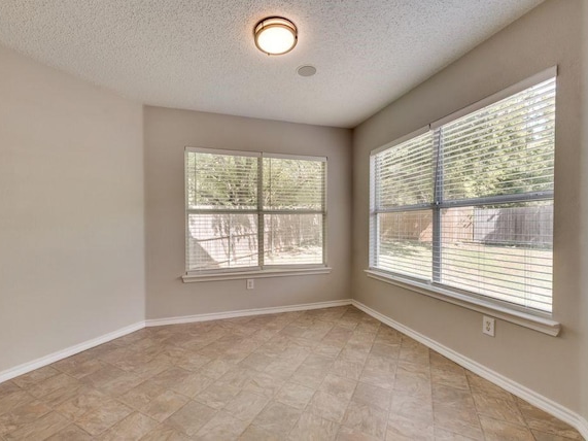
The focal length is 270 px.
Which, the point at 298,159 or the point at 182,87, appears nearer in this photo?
the point at 182,87

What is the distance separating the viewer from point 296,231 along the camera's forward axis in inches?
147

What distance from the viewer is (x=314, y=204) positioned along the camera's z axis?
12.5 ft

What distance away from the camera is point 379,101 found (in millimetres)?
3101

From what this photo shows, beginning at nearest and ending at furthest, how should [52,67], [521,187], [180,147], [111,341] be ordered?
[521,187] < [52,67] < [111,341] < [180,147]

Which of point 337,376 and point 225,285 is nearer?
point 337,376

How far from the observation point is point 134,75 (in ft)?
8.07

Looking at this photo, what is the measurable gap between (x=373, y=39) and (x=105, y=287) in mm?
3276

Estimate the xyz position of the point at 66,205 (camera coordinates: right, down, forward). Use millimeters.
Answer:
(-2060, -134, 2389)

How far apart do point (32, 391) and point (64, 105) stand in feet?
7.64

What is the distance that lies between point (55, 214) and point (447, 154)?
3.48 m

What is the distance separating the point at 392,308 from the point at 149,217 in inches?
116

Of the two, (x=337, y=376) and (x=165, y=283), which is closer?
(x=337, y=376)

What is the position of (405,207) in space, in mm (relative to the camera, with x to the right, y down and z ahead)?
(1185, -137, 3005)

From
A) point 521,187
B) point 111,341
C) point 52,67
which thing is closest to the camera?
point 521,187

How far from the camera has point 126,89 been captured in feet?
8.89

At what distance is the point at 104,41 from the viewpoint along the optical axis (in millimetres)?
1992

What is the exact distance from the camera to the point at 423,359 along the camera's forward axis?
2.43 metres

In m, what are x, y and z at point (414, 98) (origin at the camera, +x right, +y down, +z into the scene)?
(1.20, -1.23, 2.82)

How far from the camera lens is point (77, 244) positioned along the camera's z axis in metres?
2.47

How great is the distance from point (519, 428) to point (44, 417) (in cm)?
284

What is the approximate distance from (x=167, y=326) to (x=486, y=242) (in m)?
3.26

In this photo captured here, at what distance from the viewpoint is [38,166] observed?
2204 millimetres
